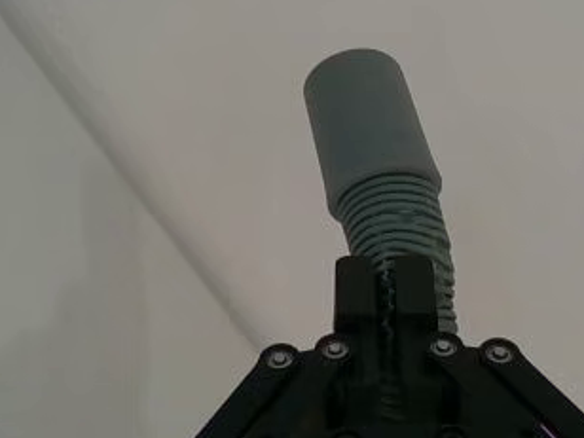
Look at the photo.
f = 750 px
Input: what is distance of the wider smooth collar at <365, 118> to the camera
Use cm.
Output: Approx. 17.2 cm.
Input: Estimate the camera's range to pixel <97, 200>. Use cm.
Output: Approx. 31.7 cm.
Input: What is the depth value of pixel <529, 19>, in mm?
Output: Approx. 325 mm.
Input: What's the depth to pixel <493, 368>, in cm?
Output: Approx. 13.9 cm.
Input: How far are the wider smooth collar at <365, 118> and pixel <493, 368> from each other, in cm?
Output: Approx. 6.5 cm.
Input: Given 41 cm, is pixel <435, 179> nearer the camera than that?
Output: Yep.
